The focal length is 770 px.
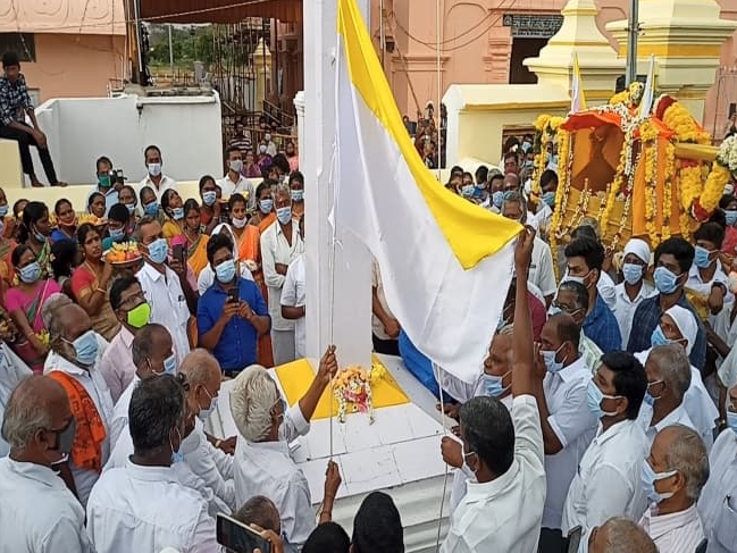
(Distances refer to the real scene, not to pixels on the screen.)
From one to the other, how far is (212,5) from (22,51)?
8698 millimetres

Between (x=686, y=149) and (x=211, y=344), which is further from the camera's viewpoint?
(x=686, y=149)

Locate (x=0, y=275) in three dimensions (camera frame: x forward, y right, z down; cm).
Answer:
(518, -244, -1)

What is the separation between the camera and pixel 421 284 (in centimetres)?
313

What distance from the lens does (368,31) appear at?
3.43 meters

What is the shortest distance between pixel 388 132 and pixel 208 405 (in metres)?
1.34

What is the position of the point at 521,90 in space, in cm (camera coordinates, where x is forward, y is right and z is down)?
(1084, 216, -262)

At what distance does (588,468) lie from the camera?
291 centimetres

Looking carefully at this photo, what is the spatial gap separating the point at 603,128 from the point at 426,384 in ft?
12.6

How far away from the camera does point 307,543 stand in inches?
86.4

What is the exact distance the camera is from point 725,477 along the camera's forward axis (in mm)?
2870

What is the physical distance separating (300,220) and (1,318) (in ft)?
7.60

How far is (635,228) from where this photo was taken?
650 cm

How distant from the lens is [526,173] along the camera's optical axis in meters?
8.94

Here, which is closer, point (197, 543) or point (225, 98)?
point (197, 543)

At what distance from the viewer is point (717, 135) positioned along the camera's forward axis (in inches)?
572

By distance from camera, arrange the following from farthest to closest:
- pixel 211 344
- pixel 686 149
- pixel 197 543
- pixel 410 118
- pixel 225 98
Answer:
pixel 225 98
pixel 410 118
pixel 686 149
pixel 211 344
pixel 197 543

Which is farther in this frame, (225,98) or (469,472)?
(225,98)

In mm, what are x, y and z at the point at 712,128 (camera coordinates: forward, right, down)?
(15951, 7141, -3064)

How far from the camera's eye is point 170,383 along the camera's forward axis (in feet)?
8.60

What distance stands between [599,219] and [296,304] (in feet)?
10.7

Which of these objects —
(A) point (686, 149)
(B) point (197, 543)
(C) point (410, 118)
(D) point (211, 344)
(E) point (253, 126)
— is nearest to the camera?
(B) point (197, 543)

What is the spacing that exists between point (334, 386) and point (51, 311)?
4.75ft
